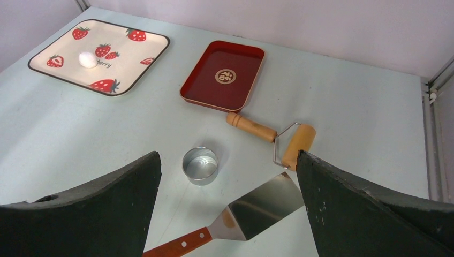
### Which side of the wooden roller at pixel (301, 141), left or right as the camera sees it, would you poke so that it slides closer to the dough?
right

### For someone standing opposite the camera and facing it, is the dough to their right or left of the wooden roller?
right

### If one arm comes in from the left edge of the photo and another from the right, which arm is nearer to the white strawberry tray at pixel (127, 48), left or right?
left

